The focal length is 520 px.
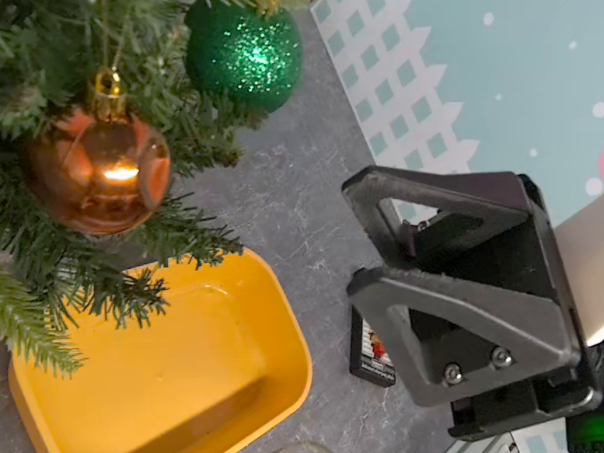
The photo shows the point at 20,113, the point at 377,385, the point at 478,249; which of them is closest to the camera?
the point at 20,113

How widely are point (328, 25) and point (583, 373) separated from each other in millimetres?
887

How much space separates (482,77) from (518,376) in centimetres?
69.4

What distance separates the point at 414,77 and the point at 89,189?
0.762 metres

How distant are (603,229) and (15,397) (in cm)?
39.0

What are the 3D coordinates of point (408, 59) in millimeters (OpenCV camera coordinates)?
(180, -251, 876)

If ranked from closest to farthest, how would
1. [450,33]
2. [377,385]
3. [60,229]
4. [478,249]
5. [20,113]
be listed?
[20,113]
[478,249]
[60,229]
[377,385]
[450,33]

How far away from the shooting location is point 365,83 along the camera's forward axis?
36.93 inches

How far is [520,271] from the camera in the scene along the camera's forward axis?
19.8 cm

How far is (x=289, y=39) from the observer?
0.255 meters

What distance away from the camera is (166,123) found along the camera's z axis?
19.8 cm

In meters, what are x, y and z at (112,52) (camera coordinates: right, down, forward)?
(-0.057, -0.049, 0.179)

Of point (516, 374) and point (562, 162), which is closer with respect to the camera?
point (516, 374)

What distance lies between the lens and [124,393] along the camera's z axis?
0.462 metres

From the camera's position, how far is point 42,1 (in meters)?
0.191

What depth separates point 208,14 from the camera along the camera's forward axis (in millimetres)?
244

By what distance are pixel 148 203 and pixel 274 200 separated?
0.502 m

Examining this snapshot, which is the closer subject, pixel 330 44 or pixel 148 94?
pixel 148 94

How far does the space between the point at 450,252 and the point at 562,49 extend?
62.5cm

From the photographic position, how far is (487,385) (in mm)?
184

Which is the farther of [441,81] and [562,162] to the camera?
[441,81]

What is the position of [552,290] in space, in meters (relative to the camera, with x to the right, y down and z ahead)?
(0.096, 0.023, 0.188)

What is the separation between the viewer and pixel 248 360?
55.8 cm
